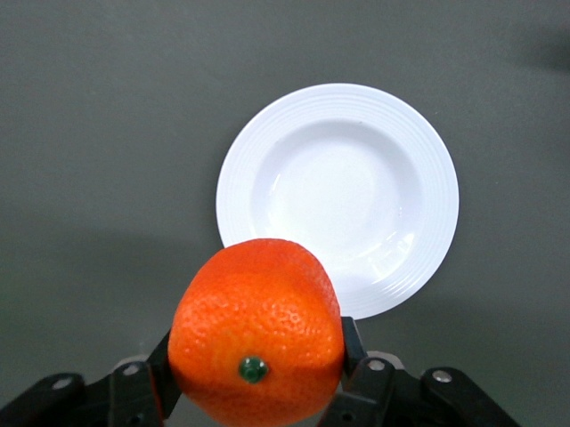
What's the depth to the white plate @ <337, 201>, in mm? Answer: 336 millimeters
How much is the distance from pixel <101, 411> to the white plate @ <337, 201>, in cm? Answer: 26.7 centimeters
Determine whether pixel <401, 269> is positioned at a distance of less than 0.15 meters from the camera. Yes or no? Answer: no
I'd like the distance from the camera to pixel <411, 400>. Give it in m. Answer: 0.103 meters
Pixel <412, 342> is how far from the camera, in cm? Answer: 36.4 centimeters
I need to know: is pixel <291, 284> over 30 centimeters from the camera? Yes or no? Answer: no
